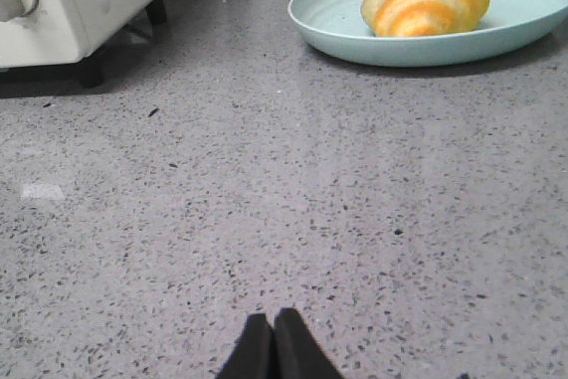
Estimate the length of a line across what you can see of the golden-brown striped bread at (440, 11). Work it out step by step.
Real span ≈ 8.3 cm
Edges: (362, 11), (485, 11)
Span in pixels = 485 - 362 = 123 px
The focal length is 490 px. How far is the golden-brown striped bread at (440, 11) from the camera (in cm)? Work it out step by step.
Depth = focal length × real span / span in pixels = 490 × 8.3 / 123 = 33.1 cm
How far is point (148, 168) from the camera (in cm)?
26.8
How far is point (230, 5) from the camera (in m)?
0.51
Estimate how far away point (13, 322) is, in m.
0.19
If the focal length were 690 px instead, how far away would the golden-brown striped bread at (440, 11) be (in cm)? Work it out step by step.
Depth = focal length × real span / span in pixels = 690 × 8.3 / 123 = 46.6 cm
